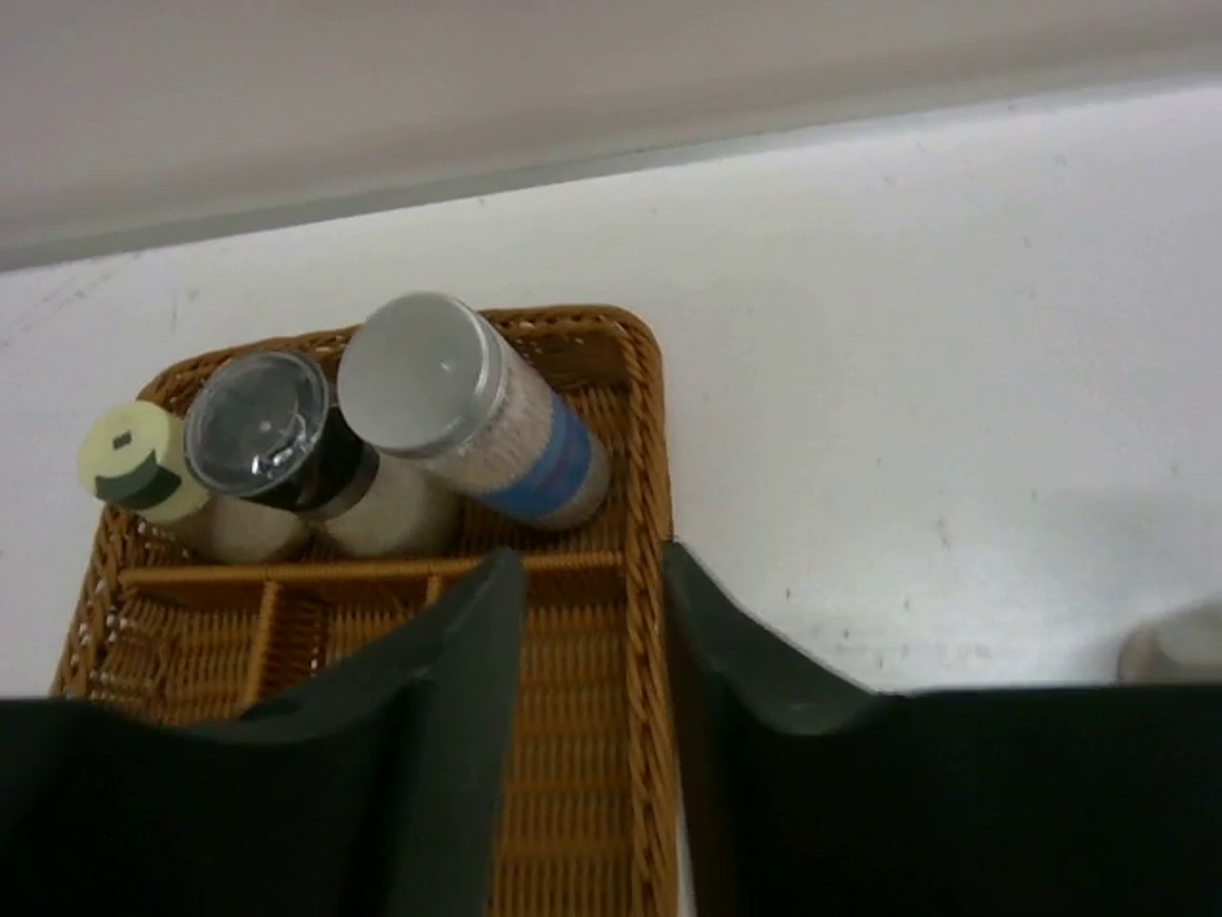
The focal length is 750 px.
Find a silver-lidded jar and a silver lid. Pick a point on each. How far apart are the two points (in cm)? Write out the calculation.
Silver-lidded jar: pixel (270, 440), depth ≈ 27.9 cm
Silver lid: pixel (422, 367), depth ≈ 25.2 cm
Difference across the image ≈ 6.8 cm
Depth difference = 27.9 − 25.2 = 2.7 cm
Distance = √(difference across the image² + depth difference²) = √(6.8² + 2.7²) = 7.3 cm
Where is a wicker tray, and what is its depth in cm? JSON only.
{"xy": [176, 639], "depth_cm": 40.3}
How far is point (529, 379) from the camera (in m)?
0.288
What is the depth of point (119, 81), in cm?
43.8
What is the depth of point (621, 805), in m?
0.329
